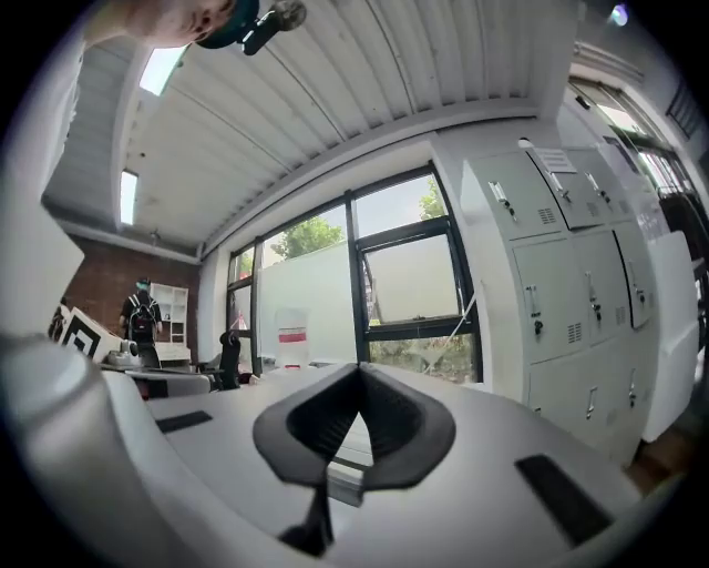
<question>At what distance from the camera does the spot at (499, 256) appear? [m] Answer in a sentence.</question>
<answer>The distance between the lens and the spot at (499, 256) is 0.6 m.</answer>
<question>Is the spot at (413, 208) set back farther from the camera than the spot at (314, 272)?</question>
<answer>no</answer>
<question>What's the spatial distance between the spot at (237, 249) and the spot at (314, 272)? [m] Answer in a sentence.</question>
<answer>The distance of the spot at (237, 249) from the spot at (314, 272) is about 2.0 m.</answer>
